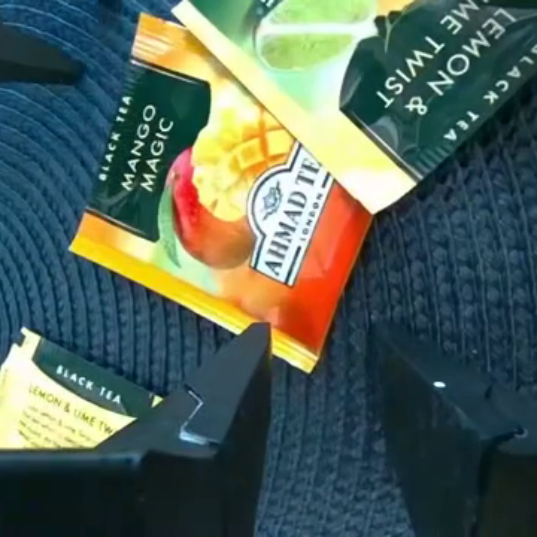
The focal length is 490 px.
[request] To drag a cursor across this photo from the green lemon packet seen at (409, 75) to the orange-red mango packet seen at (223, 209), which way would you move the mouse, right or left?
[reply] left
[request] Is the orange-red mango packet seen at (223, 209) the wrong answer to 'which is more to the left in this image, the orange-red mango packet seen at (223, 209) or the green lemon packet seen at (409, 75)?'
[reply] no
